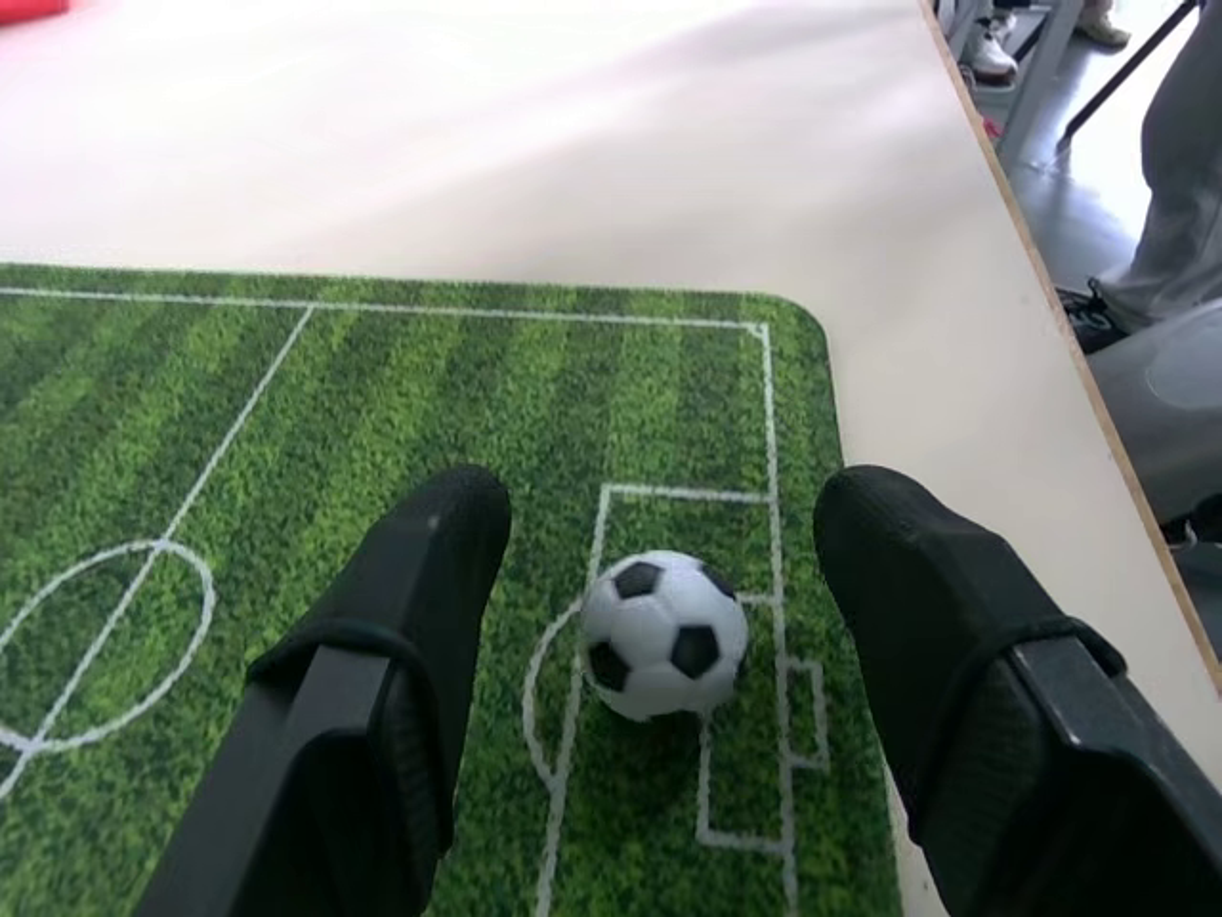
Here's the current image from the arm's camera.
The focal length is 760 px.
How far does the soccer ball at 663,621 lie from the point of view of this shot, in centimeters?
10
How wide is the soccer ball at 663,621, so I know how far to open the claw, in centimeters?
2
